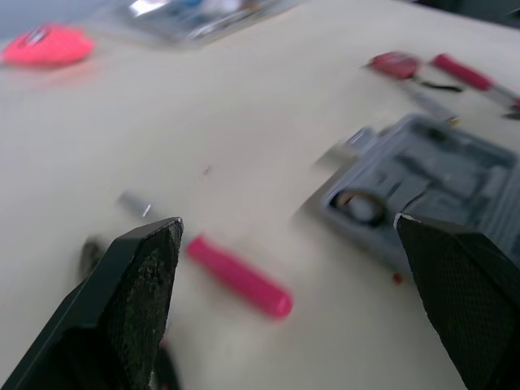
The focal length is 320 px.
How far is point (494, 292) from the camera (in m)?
0.061
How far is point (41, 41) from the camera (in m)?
0.408
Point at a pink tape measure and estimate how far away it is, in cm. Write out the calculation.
Position in the image: (53, 45)
Endpoints: (48, 23), (48, 65)
Size in the image = 65 - 23 = 42 px
Real size ≈ 5.2 cm
Depth = focal length * real size / size in the image = 320 * 5.2 / 42 = 39.6 cm
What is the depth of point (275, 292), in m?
0.194
